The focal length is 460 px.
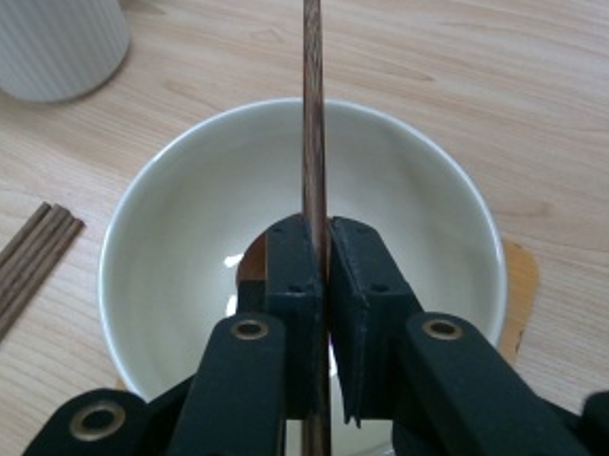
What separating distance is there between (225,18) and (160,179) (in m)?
0.18

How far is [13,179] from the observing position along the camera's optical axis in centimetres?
23.7

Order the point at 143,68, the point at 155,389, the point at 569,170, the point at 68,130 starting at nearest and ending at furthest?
the point at 155,389 < the point at 569,170 < the point at 68,130 < the point at 143,68

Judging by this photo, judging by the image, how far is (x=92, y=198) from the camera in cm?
23.0

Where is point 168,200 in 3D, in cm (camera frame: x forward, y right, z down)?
(16.3, -4.9, -1.0)

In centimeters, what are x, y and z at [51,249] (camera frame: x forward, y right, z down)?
(21.5, -12.2, 1.0)

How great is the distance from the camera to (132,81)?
0.27 meters

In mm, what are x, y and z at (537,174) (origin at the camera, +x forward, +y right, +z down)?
(231, 113, -26)

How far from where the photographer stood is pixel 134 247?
0.494 feet

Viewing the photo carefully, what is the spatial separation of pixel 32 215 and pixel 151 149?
68 millimetres

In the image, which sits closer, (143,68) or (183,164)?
(183,164)

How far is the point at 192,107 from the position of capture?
0.26 meters

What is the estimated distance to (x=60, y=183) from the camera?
23.5 centimetres

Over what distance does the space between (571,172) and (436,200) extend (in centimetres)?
11.1

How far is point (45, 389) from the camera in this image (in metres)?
0.19

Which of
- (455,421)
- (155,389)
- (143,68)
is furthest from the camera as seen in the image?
(143,68)

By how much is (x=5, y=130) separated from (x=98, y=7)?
89mm

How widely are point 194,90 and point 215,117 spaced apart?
0.11 metres

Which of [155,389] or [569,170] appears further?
[569,170]

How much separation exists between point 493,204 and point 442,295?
3.25 inches

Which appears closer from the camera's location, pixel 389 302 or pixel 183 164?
pixel 389 302

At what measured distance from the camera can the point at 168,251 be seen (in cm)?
16.8

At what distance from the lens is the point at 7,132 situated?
252 millimetres
